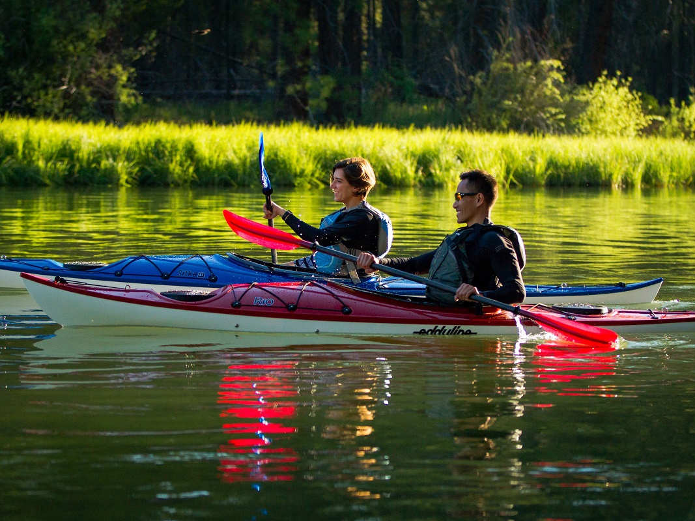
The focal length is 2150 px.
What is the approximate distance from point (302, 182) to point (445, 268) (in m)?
25.2

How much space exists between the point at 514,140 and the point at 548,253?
19.7m

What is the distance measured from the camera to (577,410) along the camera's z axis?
899cm

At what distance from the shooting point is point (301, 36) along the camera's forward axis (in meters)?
57.2

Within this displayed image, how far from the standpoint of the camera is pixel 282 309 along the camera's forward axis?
483 inches

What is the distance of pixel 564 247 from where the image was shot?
21.7 m

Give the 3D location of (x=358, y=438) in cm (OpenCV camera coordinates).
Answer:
(4, 66, 800)

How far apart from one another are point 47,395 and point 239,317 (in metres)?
3.25

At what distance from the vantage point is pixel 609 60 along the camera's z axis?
75.4 meters

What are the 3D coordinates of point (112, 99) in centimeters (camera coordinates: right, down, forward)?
(-598, -408, 5457)

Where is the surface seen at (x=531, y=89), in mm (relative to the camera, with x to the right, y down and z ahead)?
(4254, -3959, 49664)

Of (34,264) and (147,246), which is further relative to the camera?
(147,246)

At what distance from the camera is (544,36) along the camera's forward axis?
182 feet

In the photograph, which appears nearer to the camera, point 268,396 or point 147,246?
point 268,396

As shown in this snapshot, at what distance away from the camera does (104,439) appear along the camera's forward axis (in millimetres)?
7821

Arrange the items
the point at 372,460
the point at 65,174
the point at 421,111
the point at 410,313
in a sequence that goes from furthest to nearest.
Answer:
the point at 421,111, the point at 65,174, the point at 410,313, the point at 372,460

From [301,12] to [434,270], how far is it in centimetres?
4674

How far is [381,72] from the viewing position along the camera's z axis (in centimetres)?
7093

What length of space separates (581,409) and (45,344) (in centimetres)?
367

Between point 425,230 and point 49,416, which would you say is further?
point 425,230

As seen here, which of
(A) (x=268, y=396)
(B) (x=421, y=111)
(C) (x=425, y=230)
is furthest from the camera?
(B) (x=421, y=111)

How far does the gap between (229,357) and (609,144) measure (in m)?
31.0

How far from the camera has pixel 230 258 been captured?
14.6m
